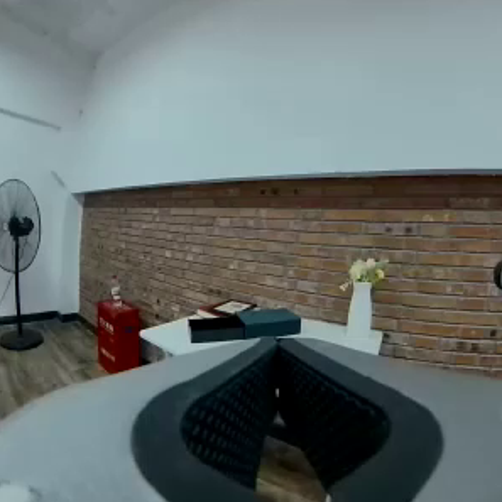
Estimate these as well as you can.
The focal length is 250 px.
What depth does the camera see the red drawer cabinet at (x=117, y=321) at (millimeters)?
1584 millimetres.
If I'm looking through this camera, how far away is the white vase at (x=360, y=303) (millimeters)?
961 millimetres.
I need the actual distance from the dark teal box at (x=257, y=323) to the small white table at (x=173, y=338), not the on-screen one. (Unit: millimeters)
321 millimetres.
